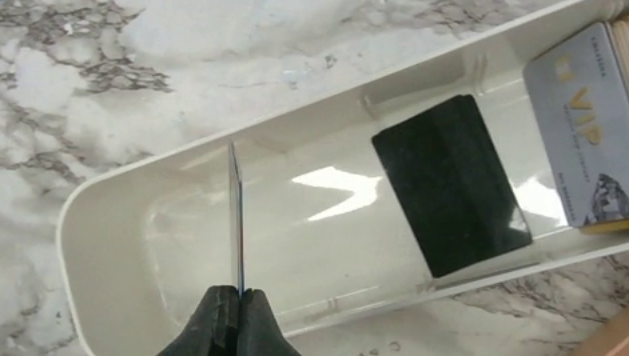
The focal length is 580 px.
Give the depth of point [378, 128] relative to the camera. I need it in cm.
Depth: 33.3cm.
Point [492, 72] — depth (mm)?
It's about 303mm away.
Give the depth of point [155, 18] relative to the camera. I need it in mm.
Its depth is about 374mm.
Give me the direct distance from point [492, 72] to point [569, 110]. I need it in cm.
About 4.1cm.
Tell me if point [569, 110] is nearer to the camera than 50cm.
Yes.
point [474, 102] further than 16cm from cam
Yes.
